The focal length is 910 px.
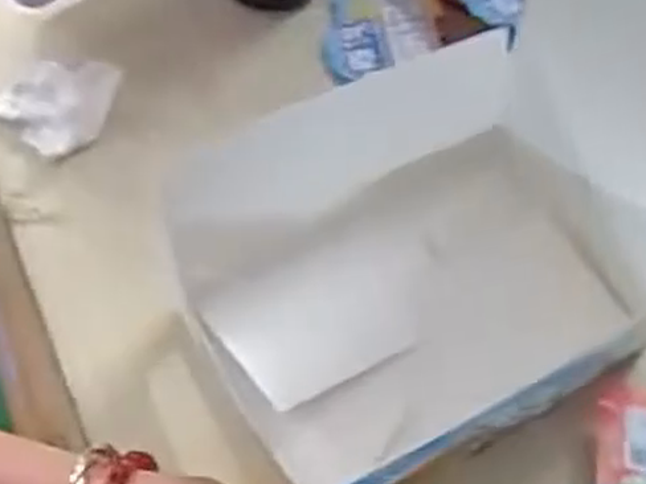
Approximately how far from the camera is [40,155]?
21.58 inches

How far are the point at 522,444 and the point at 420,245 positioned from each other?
13.3cm

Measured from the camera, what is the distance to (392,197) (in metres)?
0.522

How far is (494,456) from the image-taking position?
0.444 meters

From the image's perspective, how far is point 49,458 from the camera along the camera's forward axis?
39.6 centimetres

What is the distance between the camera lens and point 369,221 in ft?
1.722

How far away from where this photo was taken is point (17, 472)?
1.265 feet

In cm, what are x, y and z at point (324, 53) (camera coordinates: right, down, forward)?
(0.2, -12.2, 58.7)

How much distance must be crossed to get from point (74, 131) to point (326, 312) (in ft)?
0.586

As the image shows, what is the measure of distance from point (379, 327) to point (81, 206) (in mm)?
181

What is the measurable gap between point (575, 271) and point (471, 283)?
0.060 meters

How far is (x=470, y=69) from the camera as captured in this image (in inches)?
18.51

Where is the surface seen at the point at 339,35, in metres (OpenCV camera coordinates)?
(0.012, -0.135, 0.588)

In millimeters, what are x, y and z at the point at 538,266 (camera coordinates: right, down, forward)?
(124, 14, 510)

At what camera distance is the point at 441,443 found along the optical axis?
0.386 meters

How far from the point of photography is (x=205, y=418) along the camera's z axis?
48.8 centimetres
